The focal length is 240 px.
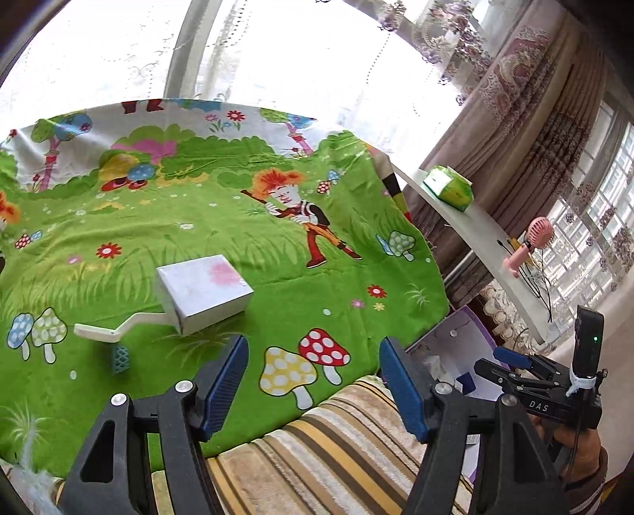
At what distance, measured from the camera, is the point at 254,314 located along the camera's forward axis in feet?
0.91

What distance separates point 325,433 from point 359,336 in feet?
0.51

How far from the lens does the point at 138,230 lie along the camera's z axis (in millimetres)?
287

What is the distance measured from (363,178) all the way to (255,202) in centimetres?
22.8

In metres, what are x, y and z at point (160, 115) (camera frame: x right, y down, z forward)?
(-0.331, -0.346, 0.370)

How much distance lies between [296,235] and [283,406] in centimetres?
27.1

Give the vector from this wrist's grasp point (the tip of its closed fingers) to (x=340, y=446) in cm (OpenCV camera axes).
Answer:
(2.2, 10.0, 2.5)

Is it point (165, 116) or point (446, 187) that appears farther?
point (446, 187)

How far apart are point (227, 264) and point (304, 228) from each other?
0.19 metres

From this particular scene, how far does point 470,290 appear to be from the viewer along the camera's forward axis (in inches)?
53.86

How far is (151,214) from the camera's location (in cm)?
31.6

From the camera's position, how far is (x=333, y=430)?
174mm

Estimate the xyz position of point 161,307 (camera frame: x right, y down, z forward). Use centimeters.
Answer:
(-16.9, 3.7, 23.3)

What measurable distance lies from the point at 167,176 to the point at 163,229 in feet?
0.51

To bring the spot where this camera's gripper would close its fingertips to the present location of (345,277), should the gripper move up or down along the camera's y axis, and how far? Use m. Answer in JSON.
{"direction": "up", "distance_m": 0.029}

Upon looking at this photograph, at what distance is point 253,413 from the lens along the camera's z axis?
20.2 cm

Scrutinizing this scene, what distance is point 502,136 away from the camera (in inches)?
27.68

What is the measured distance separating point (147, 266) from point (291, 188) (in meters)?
0.32

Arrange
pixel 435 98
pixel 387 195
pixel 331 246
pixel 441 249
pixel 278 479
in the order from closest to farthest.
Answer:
pixel 278 479 → pixel 331 246 → pixel 387 195 → pixel 435 98 → pixel 441 249

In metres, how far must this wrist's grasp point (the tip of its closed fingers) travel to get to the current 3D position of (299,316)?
0.17

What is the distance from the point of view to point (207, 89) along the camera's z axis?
0.42 meters

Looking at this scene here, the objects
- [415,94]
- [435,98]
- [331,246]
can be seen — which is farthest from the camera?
[435,98]

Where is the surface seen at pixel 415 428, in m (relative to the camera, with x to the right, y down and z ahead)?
(0.033, 0.051, 0.063)

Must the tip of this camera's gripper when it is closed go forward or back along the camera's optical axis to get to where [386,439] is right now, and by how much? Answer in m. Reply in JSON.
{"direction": "forward", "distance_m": 0.033}

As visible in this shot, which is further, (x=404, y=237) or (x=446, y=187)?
(x=446, y=187)

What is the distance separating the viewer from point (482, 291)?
147.7cm

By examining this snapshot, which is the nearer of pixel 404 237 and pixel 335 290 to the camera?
pixel 335 290
